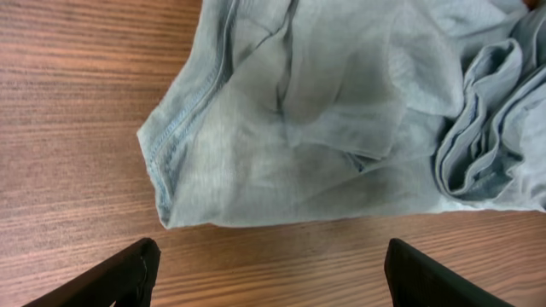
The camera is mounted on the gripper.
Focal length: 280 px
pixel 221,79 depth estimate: 5.5 in
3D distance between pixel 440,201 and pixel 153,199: 8.0 in
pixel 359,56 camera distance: 5.7 in
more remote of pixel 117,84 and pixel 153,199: pixel 153,199
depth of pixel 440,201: 8.3 in
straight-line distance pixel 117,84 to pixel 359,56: 4.8 in
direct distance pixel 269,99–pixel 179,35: 2.1 in
